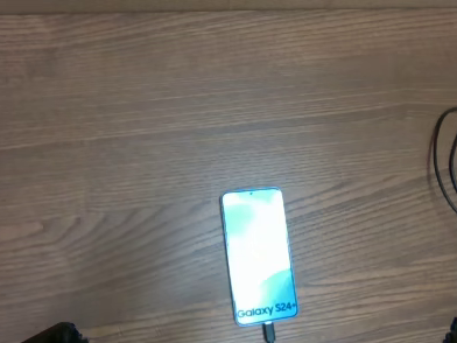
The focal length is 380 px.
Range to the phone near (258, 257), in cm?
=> I'd estimate 45.3 centimeters.
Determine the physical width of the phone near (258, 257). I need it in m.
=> Somewhere near 0.074 meters.
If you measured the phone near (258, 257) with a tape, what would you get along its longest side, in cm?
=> I'd guess 15.9 centimeters.
